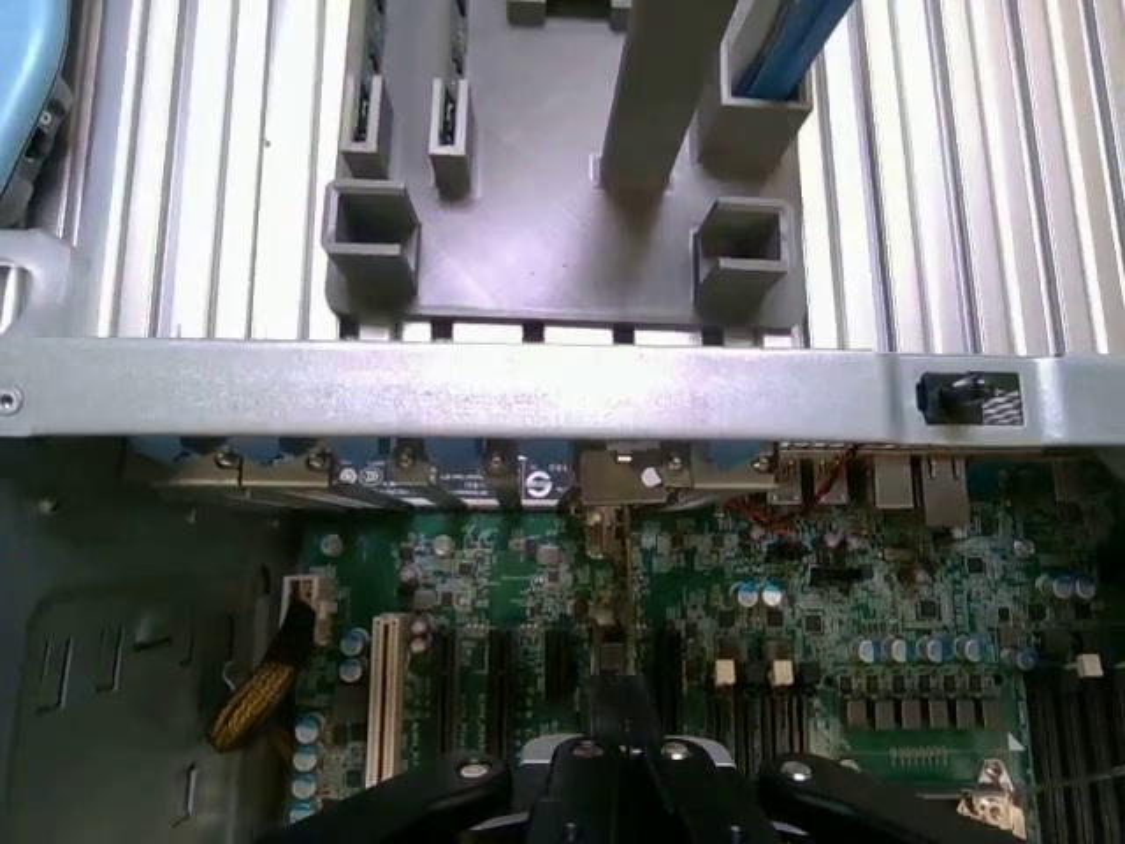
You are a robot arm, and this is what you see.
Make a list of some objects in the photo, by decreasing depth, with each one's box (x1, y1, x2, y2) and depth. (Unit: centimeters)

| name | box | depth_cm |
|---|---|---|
| cylindrical capacitor | [1074, 577, 1097, 601] | 26.8 |
| cylindrical capacitor | [1035, 573, 1076, 601] | 26.2 |
| green circuit board | [297, 464, 1120, 800] | 26.1 |
| cylindrical capacitor | [1000, 647, 1039, 672] | 25.8 |
| cylindrical capacitor | [735, 580, 759, 608] | 25.7 |
| cylindrical capacitor | [761, 582, 784, 608] | 25.7 |
| cylindrical capacitor | [953, 637, 983, 663] | 25.6 |
| cylindrical capacitor | [918, 637, 946, 665] | 25.6 |
| cylindrical capacitor | [882, 637, 909, 663] | 25.5 |
| cylindrical capacitor | [851, 638, 877, 665] | 25.5 |
| cylindrical capacitor | [339, 628, 371, 658] | 24.9 |
| cylindrical capacitor | [410, 614, 432, 637] | 24.8 |
| cylindrical capacitor | [338, 658, 367, 684] | 24.7 |
| cylindrical capacitor | [294, 712, 325, 744] | 24.4 |
| blue plastic part | [735, 0, 854, 100] | 24.3 |
| cylindrical capacitor | [292, 744, 322, 774] | 24.1 |
| cylindrical capacitor | [290, 772, 318, 800] | 24.0 |
| cylindrical capacitor | [288, 798, 318, 825] | 23.8 |

